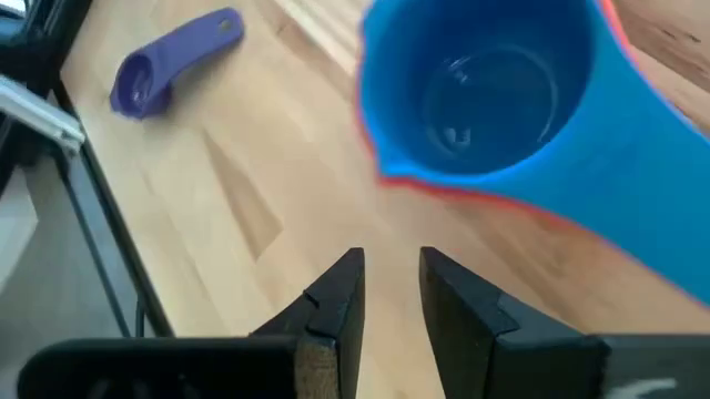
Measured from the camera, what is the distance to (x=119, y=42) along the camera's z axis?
34.3 centimetres

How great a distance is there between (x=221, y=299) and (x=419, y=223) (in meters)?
0.15

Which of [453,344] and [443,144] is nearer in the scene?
[453,344]

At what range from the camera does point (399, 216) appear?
18.7 cm

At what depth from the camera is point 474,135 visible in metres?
0.17

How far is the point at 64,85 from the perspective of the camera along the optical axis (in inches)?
15.58

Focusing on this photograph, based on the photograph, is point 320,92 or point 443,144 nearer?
point 443,144

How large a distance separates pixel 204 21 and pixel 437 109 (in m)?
0.19

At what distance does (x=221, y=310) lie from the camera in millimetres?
249

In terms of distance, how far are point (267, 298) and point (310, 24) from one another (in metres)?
0.17

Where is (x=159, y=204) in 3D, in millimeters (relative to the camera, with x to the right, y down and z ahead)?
(-166, 2, 293)

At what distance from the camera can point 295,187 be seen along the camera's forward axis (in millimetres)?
223

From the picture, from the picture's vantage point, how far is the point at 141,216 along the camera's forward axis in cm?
30.5

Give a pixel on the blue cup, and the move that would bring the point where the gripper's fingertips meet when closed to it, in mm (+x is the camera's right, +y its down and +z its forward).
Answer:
[500, 100], offset (52, -64, 52)

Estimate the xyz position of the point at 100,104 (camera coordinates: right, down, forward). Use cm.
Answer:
(-26.0, -9.6, 35.4)

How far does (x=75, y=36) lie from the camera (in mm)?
389

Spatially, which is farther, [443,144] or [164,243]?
[164,243]

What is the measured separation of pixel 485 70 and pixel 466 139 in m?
0.03
